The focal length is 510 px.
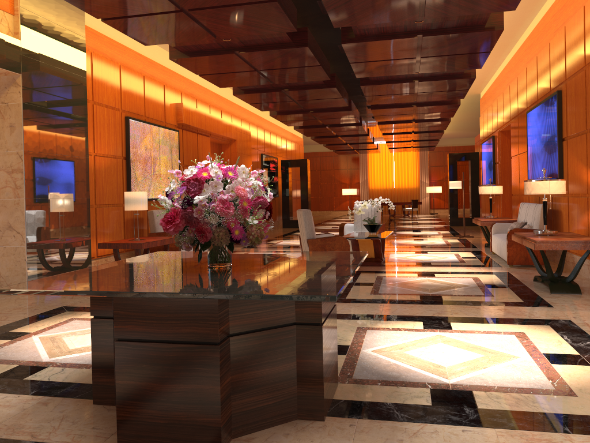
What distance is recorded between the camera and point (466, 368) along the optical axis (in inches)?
130

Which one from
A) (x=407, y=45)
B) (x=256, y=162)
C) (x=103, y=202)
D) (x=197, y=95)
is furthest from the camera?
(x=256, y=162)

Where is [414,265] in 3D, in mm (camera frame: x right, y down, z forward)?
(1900, 1025, 8116)

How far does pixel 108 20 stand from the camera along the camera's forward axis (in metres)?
6.06

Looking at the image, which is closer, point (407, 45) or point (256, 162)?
point (407, 45)

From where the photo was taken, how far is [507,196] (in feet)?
41.2

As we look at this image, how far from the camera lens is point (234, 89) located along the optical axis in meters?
10.6

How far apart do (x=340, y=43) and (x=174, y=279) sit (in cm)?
856

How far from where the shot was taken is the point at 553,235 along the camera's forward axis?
606cm

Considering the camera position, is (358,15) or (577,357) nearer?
(577,357)

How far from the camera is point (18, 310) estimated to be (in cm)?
545

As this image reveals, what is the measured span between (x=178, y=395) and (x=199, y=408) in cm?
11

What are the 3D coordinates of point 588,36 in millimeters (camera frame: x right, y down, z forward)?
(3583, -2012, 6232)

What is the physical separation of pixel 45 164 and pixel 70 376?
420cm

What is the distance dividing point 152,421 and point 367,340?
6.74ft

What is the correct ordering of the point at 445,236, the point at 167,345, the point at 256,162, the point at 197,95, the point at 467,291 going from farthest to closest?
the point at 256,162, the point at 445,236, the point at 197,95, the point at 467,291, the point at 167,345

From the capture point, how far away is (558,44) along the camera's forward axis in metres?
7.49

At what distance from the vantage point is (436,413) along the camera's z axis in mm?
2647

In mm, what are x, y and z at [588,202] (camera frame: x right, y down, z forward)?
(3655, 14, 6356)

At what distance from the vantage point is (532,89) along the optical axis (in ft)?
29.8

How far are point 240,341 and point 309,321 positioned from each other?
14.7 inches

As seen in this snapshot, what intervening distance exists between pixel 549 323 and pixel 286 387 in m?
2.88

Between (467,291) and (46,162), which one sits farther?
(46,162)
